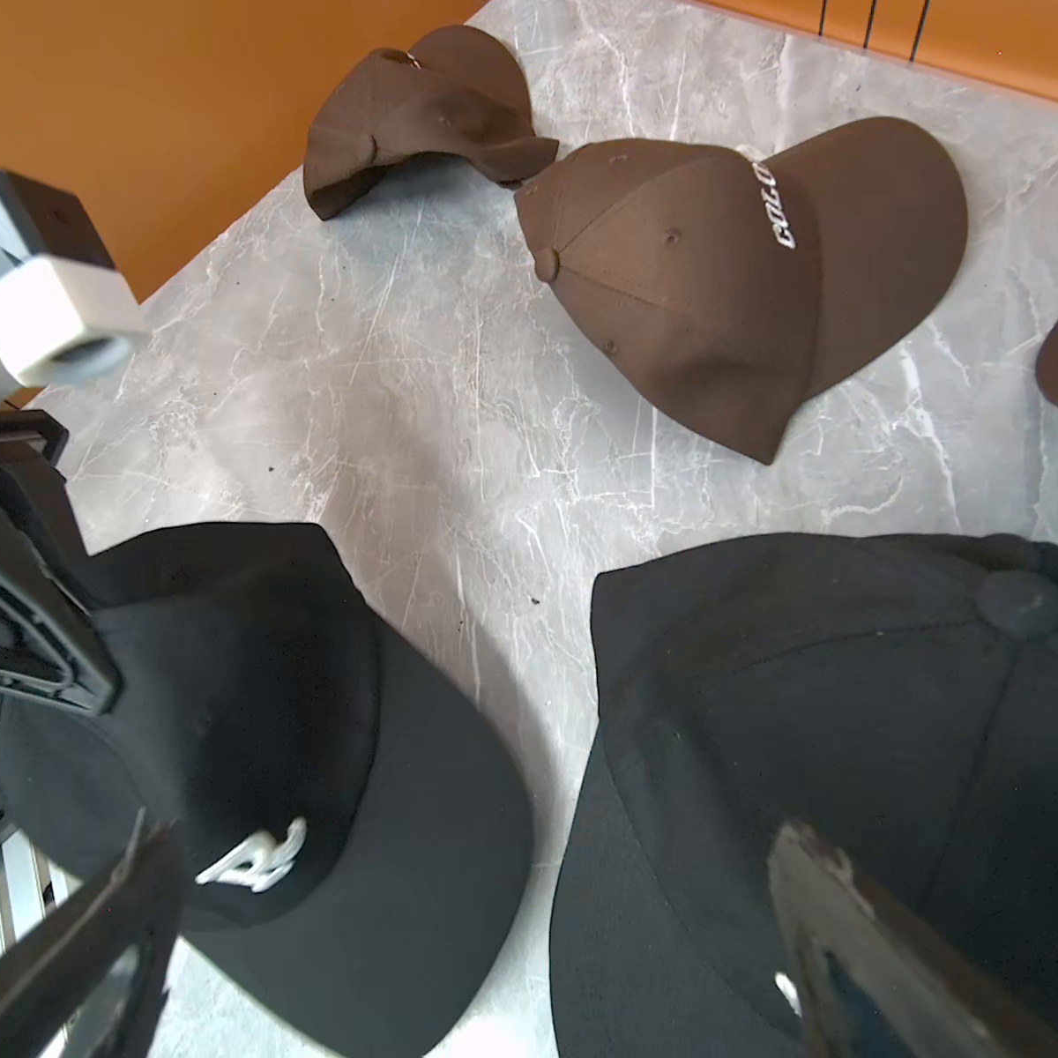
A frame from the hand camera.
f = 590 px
If the robot was trying to centre the black cap at pixel (286, 736), did its aim overshoot to the left?
No

Which side of the frame, right or left, is free of the brown cap at pixel (744, 277)?
Left

Approaching the brown cap at pixel (744, 277) to sweep it apart from the black cap at pixel (286, 736): come at it from the right or left, in camera terms?
Left

